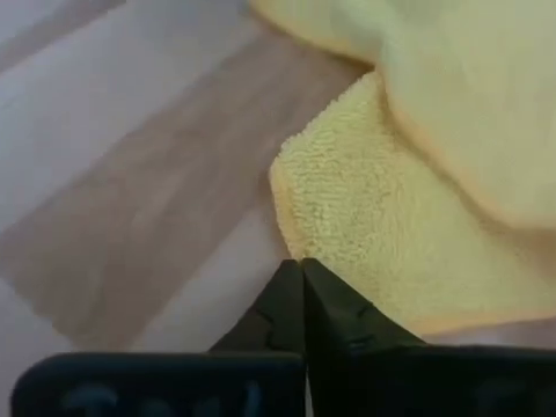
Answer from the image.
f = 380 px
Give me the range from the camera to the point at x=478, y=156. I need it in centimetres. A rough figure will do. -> About 13 centimetres.
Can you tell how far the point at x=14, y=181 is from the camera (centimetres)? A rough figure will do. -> About 9 centimetres.
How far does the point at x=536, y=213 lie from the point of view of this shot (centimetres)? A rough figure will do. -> About 13 centimetres.
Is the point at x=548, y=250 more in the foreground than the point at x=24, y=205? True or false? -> False.
